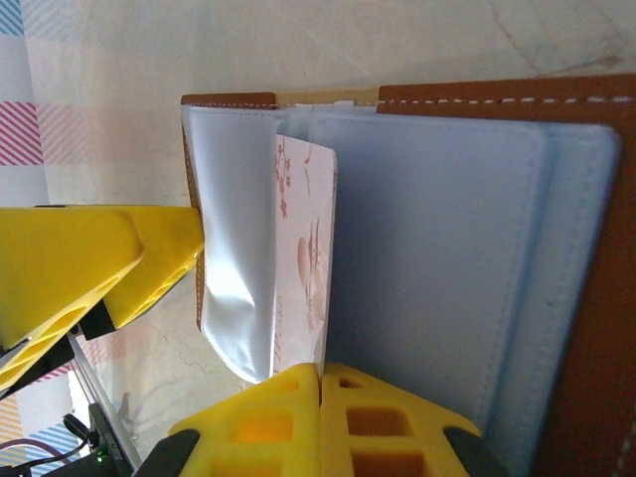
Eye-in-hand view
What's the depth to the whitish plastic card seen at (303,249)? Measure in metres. 0.10
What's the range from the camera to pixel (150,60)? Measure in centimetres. 19
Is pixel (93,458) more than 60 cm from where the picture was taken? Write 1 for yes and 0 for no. 0
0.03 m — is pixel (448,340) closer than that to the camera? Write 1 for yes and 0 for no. 0
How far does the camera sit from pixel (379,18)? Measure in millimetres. 88
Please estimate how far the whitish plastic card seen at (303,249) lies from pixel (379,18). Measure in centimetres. 6
